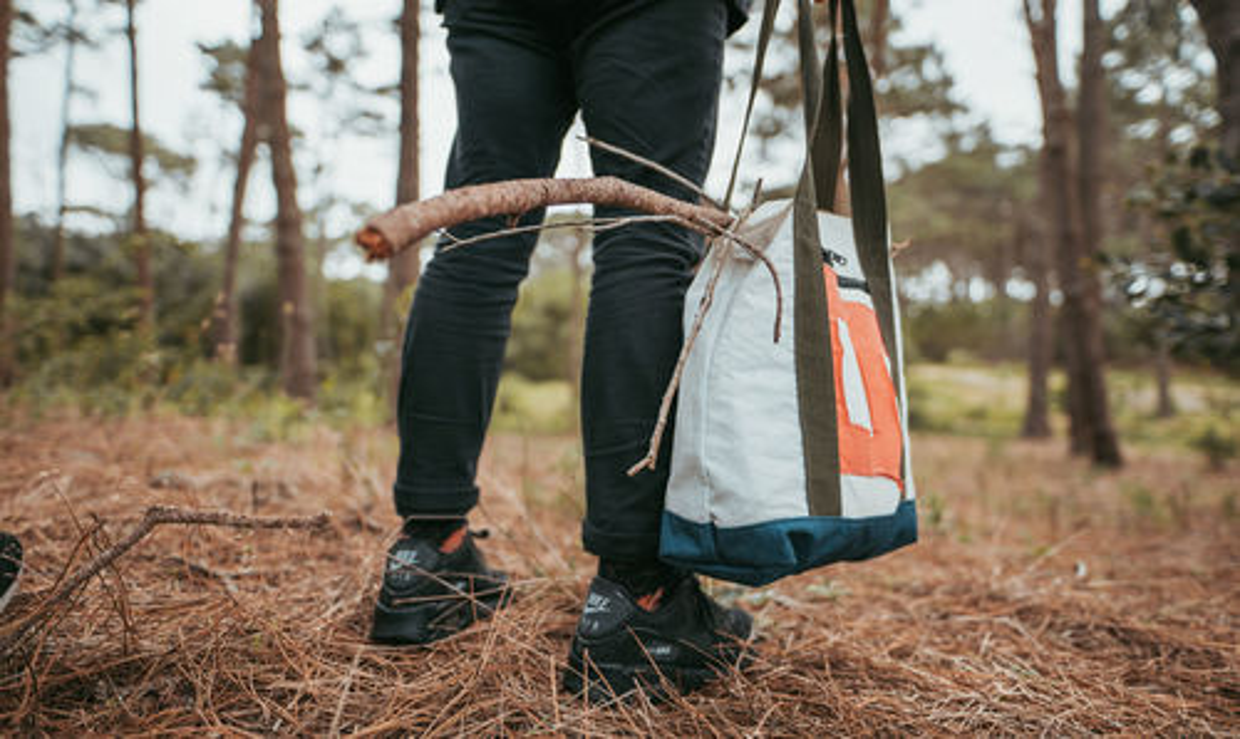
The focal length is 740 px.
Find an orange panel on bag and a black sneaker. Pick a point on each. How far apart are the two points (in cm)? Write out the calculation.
Orange panel on bag: pixel (874, 390), depth ≈ 87.1 cm
Black sneaker: pixel (653, 641), depth ≈ 89.6 cm
Gap in the image plane ≈ 39.7 cm
Depth gap = 89.6 - 87.1 = 2.5 cm
Distance = √(gap in the image plane² + depth gap²) = √(39.7² + 2.5²) = 39.8 cm
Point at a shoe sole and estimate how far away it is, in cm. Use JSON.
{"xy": [646, 675], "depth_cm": 88.9}
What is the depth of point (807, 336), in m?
0.818
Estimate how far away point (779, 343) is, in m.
0.813
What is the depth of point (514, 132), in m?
0.983
